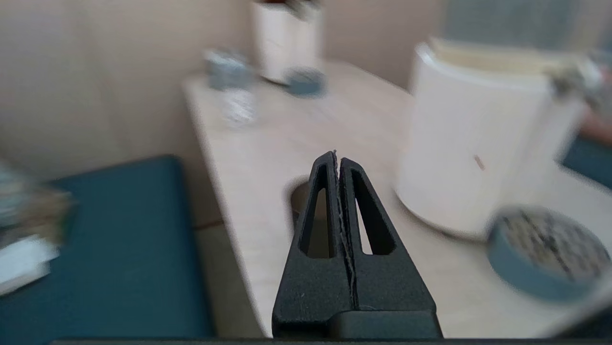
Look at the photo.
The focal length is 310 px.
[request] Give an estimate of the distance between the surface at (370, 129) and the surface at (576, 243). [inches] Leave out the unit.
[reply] 18.1
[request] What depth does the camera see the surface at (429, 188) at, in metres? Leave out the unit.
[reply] 0.452
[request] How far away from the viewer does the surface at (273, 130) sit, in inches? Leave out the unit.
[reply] 30.1
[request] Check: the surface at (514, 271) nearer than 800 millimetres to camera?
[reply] yes
